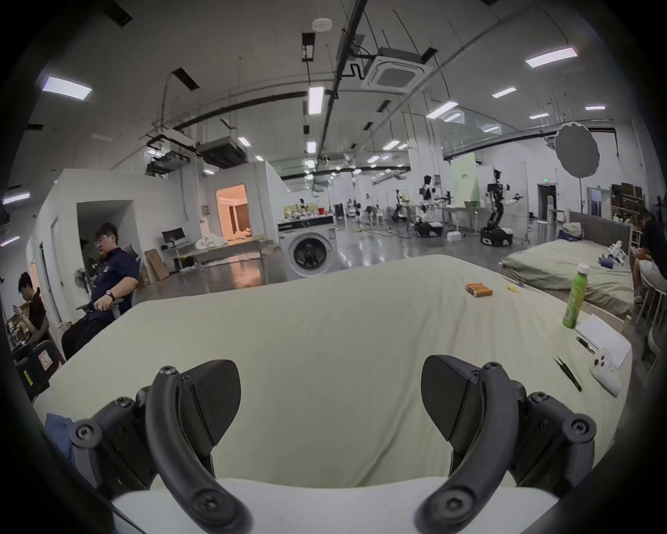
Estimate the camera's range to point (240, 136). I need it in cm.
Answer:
663.1 centimeters
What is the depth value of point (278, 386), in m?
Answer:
0.343 meters
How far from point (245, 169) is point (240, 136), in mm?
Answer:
2597 millimeters
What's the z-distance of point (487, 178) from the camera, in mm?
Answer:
3539 millimeters
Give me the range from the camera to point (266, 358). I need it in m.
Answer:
0.431 meters
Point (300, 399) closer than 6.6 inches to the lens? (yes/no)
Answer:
no
